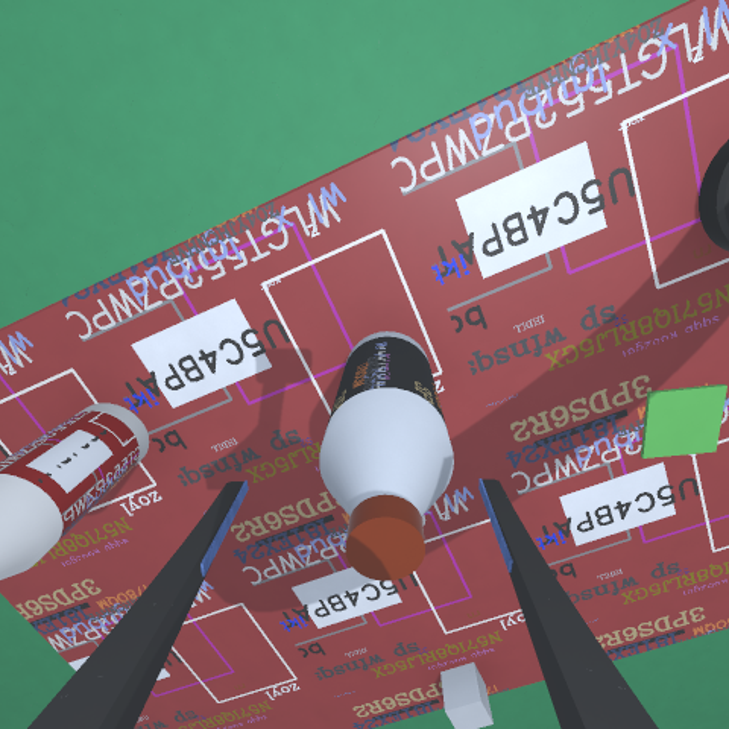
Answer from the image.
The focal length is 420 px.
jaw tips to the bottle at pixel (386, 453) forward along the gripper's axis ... 2.4 centimetres
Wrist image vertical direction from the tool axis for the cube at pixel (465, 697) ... down
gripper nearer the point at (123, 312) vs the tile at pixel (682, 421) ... the point at (123, 312)
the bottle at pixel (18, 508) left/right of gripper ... left
